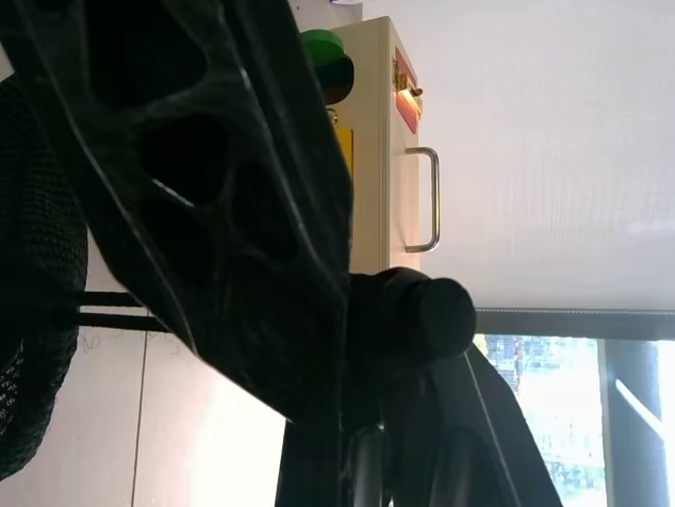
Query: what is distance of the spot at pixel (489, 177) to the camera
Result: roughly 30.1 inches
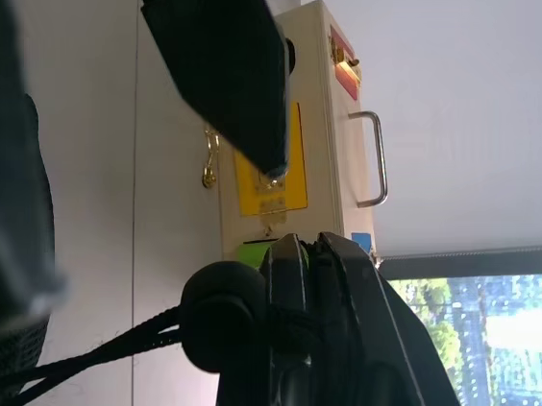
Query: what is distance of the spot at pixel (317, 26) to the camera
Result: roughly 13.9 inches
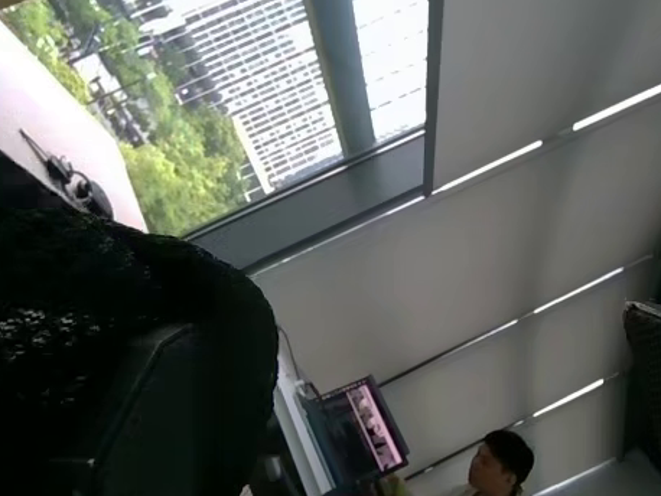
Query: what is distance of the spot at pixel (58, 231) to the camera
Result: roughly 4.0 inches
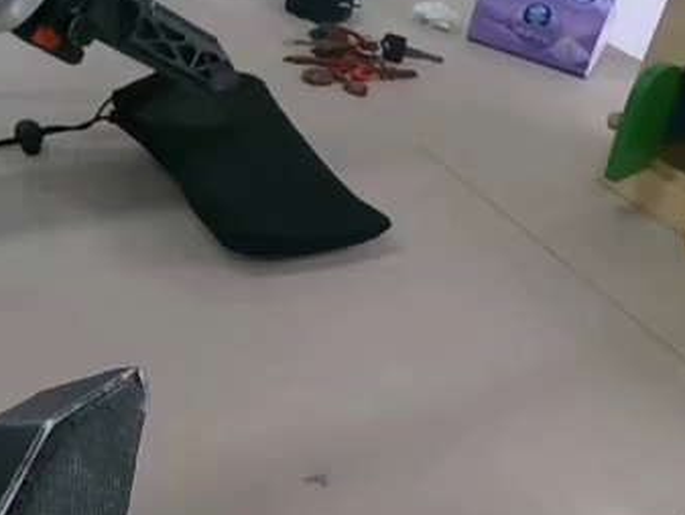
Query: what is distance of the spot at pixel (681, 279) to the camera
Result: roughly 17.4 inches
